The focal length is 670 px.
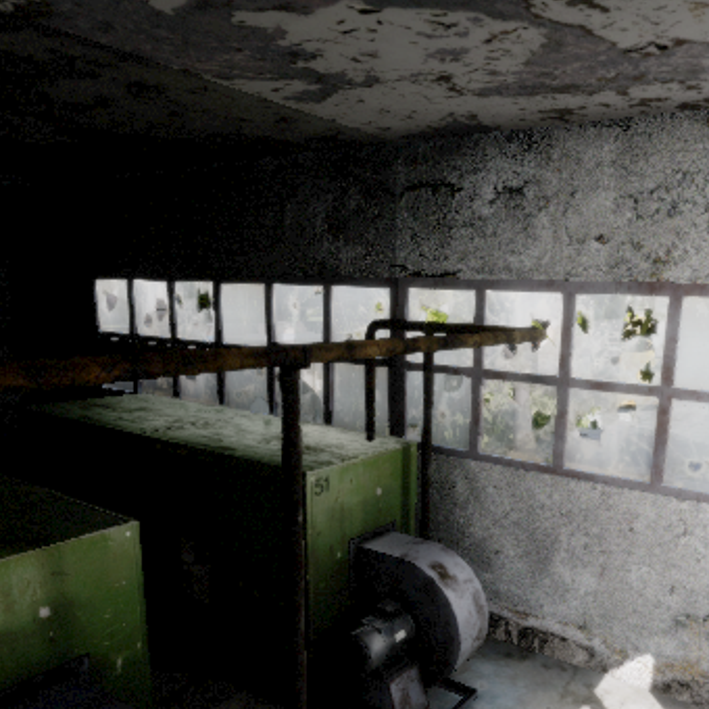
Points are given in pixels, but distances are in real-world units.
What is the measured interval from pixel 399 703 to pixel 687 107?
7.13 meters

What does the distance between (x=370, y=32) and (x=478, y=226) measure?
11.9 ft

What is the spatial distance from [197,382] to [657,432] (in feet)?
47.8

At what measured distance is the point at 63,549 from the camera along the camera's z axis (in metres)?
5.23

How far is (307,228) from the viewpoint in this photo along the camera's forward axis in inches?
432

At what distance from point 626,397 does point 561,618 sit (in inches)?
851

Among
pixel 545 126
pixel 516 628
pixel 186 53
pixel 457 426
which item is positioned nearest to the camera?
pixel 186 53

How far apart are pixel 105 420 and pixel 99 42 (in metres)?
5.17

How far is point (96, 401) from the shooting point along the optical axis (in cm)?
1162

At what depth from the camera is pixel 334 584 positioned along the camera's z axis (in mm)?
7578

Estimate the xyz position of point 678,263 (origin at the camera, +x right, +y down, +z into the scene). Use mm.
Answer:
(3676, -1006, 7272)

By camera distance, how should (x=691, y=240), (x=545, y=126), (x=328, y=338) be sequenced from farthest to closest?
(x=328, y=338), (x=545, y=126), (x=691, y=240)

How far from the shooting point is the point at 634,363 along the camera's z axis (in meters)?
27.8

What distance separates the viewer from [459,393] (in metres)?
28.5

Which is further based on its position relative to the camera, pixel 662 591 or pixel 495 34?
pixel 662 591

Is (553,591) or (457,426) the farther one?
(457,426)

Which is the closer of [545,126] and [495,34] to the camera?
[495,34]

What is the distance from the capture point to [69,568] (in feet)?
17.3

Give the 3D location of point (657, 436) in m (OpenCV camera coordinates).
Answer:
(3.65, 0.99, 7.50)

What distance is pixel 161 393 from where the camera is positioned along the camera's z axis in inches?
867

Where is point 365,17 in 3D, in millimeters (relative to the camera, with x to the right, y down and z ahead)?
(145, -2484, 5476)

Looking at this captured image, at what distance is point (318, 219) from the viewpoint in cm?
1081

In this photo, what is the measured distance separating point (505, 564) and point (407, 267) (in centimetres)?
443
